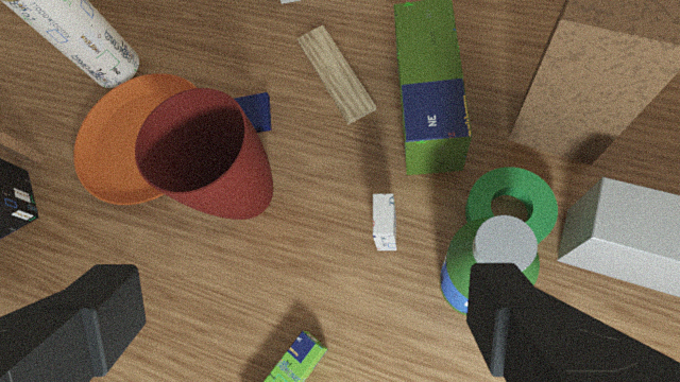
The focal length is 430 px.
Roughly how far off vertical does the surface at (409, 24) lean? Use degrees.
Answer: 90
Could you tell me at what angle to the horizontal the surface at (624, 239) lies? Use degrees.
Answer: 1
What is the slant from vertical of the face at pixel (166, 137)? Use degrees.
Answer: 3
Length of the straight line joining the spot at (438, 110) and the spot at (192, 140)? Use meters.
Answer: 0.200
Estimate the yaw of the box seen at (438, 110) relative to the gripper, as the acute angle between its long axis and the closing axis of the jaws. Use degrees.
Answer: 89
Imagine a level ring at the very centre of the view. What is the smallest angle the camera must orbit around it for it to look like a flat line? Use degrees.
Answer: 67
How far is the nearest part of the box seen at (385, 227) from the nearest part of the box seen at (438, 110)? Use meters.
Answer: 0.037
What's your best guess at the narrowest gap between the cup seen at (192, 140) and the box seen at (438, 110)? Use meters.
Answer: 0.108
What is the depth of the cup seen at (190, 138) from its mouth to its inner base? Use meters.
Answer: 0.102
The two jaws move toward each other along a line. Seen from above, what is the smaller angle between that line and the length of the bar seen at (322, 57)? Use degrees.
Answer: 63
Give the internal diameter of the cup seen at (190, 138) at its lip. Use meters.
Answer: 0.080
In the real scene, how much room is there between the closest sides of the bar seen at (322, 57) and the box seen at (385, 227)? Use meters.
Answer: 0.094
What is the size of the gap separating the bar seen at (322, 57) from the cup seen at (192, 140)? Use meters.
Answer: 0.085
